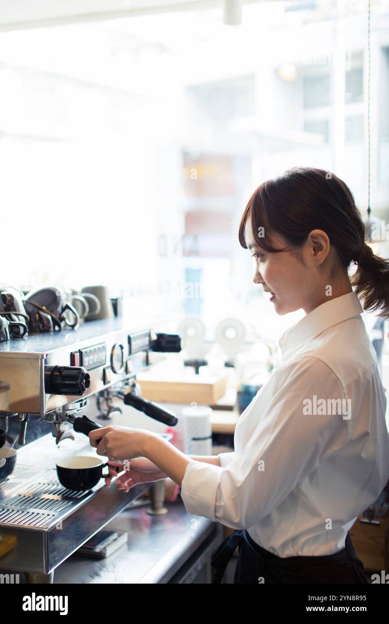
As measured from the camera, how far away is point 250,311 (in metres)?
2.76

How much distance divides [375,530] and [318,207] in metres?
1.07

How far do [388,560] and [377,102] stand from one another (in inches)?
72.6

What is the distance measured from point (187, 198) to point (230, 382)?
105cm

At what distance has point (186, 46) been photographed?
271 centimetres

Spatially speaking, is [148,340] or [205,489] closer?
[205,489]

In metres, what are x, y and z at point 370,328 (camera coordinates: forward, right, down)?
(2.13, 0.68, 0.06)

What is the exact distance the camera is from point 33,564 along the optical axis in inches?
39.1

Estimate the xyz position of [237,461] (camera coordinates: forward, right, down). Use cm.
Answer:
(93, 7, 25)

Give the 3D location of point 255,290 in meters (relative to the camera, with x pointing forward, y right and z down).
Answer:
(2.72, 0.30, -0.10)

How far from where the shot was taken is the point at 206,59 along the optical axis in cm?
275

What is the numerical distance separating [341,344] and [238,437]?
0.90 feet

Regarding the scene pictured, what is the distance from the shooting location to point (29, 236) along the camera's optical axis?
278cm

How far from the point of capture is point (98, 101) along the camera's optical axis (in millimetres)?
2742

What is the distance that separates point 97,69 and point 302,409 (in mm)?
2310

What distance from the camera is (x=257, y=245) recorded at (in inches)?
37.1

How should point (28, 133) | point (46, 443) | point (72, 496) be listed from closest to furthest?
point (72, 496)
point (46, 443)
point (28, 133)

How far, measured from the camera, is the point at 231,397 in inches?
84.7

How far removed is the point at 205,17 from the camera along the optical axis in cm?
261

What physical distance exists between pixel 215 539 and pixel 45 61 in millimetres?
2139

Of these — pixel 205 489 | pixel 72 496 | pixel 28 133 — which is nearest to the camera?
pixel 205 489

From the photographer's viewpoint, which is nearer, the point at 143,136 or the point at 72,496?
the point at 72,496
